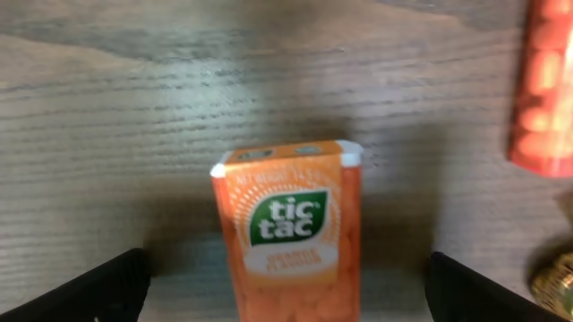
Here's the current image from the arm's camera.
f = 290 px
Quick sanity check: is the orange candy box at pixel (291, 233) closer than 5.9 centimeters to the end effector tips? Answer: yes
